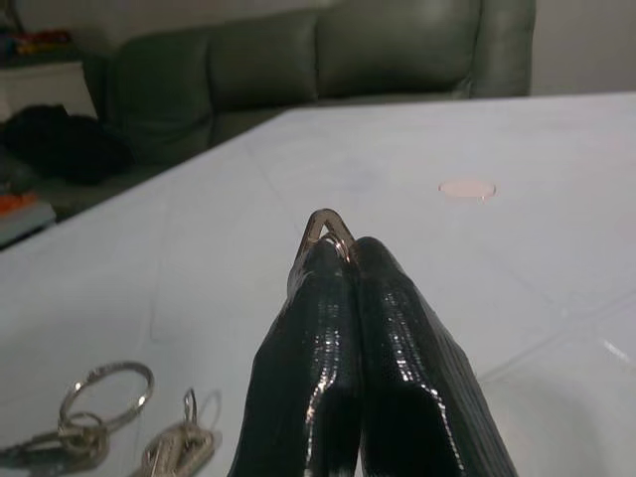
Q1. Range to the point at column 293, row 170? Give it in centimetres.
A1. ~47.1 cm

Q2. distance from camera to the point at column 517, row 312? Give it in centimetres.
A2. ~20.9 cm

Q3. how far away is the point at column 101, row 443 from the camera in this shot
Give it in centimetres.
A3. ~17.1 cm

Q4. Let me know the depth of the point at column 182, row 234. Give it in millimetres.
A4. ~354 mm

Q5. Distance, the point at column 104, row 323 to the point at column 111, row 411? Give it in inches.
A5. ~3.1 in

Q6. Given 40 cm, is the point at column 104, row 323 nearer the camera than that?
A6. yes

